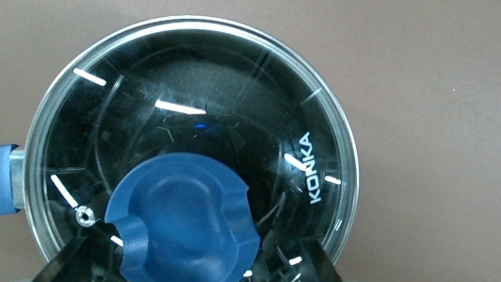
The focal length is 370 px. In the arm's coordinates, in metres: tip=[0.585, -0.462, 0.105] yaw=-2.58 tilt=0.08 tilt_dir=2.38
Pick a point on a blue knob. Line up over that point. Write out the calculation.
Blue knob: pixel (184, 232)
Where the gripper would land: (196, 246)
Error right in the image: about -0.005 m
Error up in the image: about 0.013 m
Image right, in the arm's axes = (cos(yaw), sin(yaw)) = (cos(-2.58), sin(-2.58)) = (-0.846, -0.533)
Image up, in the arm's axes = (-sin(yaw), cos(yaw)) = (0.533, -0.846)
Move = error right * image right + error up * image up = -0.005 * (-0.846, -0.533) + 0.013 * (0.533, -0.846) = (0.011, -0.008) m
Goal = tip + move = (0.585, -0.462) + (0.011, -0.008) = (0.596, -0.470) m
Length of the move = sqrt(0.011^2 + (-0.008)^2) = 0.014 m
Lined up already (within 0.02 m)? 0.014 < 0.02, so yes
